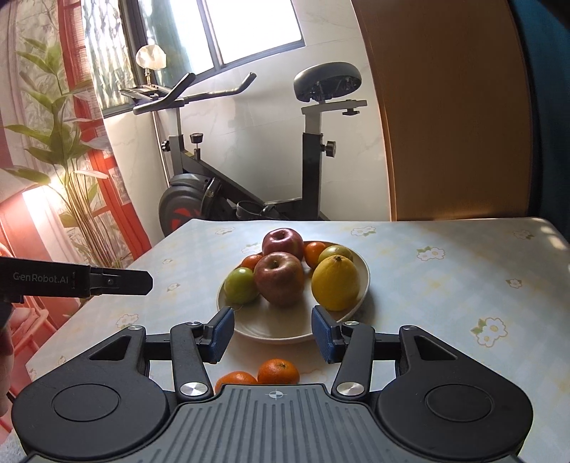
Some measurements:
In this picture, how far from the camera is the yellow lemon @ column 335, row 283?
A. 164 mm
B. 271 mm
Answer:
B
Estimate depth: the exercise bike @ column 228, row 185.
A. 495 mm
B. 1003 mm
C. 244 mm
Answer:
B
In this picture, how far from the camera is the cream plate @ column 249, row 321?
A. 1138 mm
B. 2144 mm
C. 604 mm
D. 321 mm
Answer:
D
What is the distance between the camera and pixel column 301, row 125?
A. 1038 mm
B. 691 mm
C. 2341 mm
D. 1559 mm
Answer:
A
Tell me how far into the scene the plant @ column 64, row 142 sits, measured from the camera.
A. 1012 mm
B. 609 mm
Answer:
B
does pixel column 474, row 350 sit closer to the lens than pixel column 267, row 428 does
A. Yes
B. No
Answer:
B
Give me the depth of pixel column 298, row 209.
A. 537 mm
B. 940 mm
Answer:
B
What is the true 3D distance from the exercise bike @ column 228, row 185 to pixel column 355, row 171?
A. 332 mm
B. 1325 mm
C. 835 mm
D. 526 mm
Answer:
D
